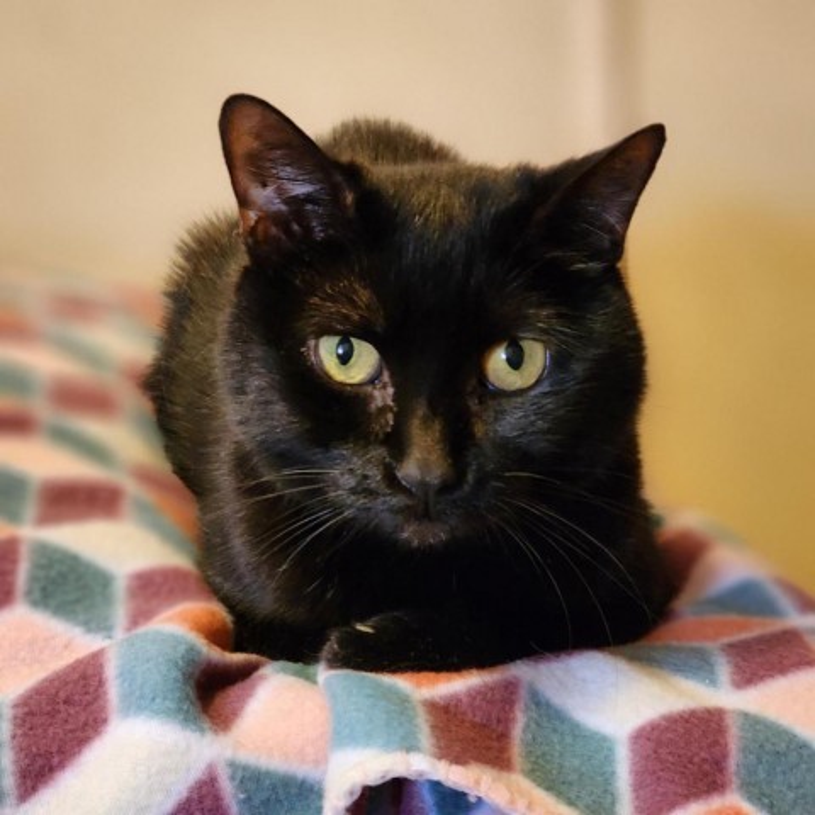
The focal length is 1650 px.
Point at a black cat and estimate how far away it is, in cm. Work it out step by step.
Pixel: (413, 401)
Endpoints: (337, 131), (489, 661)
Size in the image = √((489 - 337)² + (661 - 131)²) = 551 px
Actual size ≈ 17.5 cm
Distance = focal length · actual size / size in the image = 1650 · 17.5 / 551 = 52.4 cm
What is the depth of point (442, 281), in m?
0.504
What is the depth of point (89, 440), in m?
0.663
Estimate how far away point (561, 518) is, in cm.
53.4
